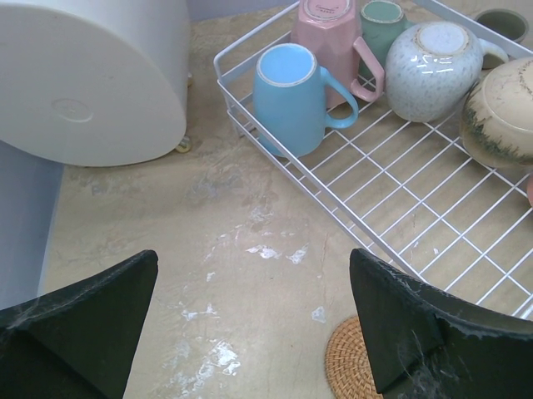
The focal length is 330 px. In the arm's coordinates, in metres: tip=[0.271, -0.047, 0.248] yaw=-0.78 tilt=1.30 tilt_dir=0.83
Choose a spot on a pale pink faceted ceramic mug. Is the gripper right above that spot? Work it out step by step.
Pale pink faceted ceramic mug: pixel (326, 28)
Going straight down, the gripper lands at: (289, 319)
Error right in the picture ≈ 0.056 m
Error up in the picture ≈ 0.252 m
Picture right, in the arm's axes = (cos(yaw), sin(yaw)) = (cos(-0.78), sin(-0.78)) = (0.711, -0.703)
Picture up, in the arm's axes = (-sin(yaw), cos(yaw)) = (0.703, 0.711)
Move = error right × picture right + error up × picture up = 0.056 × (0.711, -0.703) + 0.252 × (0.703, 0.711) = (0.217, 0.140) m
Target = tip + move = (0.271, -0.047) + (0.217, 0.140) = (0.488, 0.093) m
Distance to move = √(0.217² + 0.140²) = 0.258 m
Lined up (within 0.02 m)? 0.258 ≥ 0.02, so no
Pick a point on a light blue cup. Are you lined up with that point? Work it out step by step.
Light blue cup: pixel (291, 81)
Going straight down, the gripper lands at: (289, 319)
Error right in the picture ≈ 0.019 m
Error up in the picture ≈ 0.190 m
Picture right, in the arm's axes = (cos(yaw), sin(yaw)) = (cos(-0.78), sin(-0.78)) = (0.711, -0.703)
Picture up, in the arm's axes = (-sin(yaw), cos(yaw)) = (0.703, 0.711)
Move = error right × picture right + error up × picture up = 0.019 × (0.711, -0.703) + 0.190 × (0.703, 0.711) = (0.147, 0.122) m
Target = tip + move = (0.271, -0.047) + (0.147, 0.122) = (0.418, 0.075) m
Distance to move = √(0.147² + 0.122²) = 0.191 m
Lined up (within 0.02 m)? 0.191 ≥ 0.02, so no
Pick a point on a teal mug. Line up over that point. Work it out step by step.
Teal mug: pixel (384, 20)
Going straight down, the gripper lands at: (289, 319)
Error right in the picture ≈ 0.130 m
Error up in the picture ≈ 0.317 m
Picture right, in the arm's axes = (cos(yaw), sin(yaw)) = (cos(-0.78), sin(-0.78)) = (0.711, -0.703)
Picture up, in the arm's axes = (-sin(yaw), cos(yaw)) = (0.703, 0.711)
Move = error right × picture right + error up × picture up = 0.130 × (0.711, -0.703) + 0.317 × (0.703, 0.711) = (0.315, 0.134) m
Target = tip + move = (0.271, -0.047) + (0.315, 0.134) = (0.586, 0.087) m
Distance to move = √(0.315² + 0.134²) = 0.342 m
Lined up already (within 0.02 m)? 0.342 ≥ 0.02, so no
